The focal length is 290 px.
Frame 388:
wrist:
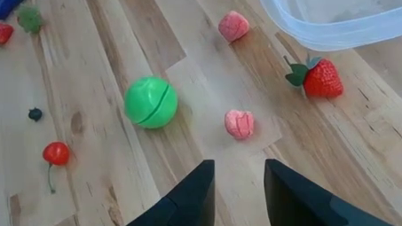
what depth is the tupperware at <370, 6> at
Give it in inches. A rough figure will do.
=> About 10 inches
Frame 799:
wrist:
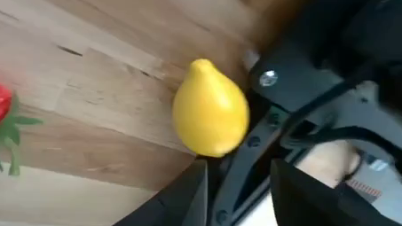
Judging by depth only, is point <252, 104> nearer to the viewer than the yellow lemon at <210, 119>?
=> No
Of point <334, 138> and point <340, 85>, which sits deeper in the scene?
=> Point <334, 138>
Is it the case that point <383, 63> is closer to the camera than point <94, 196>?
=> Yes
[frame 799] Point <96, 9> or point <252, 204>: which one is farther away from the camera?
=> Point <252, 204>
